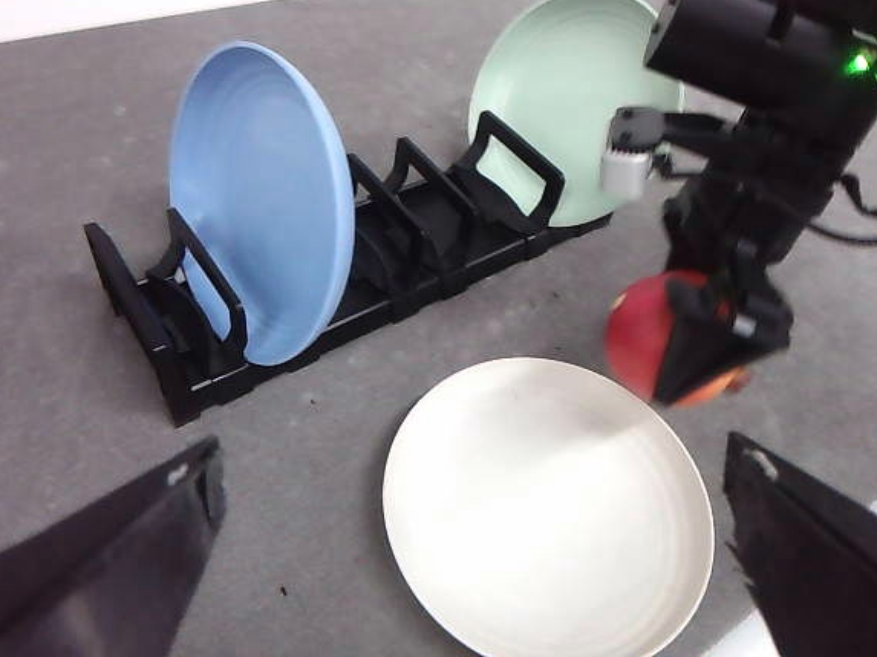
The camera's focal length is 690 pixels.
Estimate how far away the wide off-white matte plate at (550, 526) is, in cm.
42.9
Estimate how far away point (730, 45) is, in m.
0.327
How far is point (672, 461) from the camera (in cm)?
46.2
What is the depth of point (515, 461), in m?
0.459
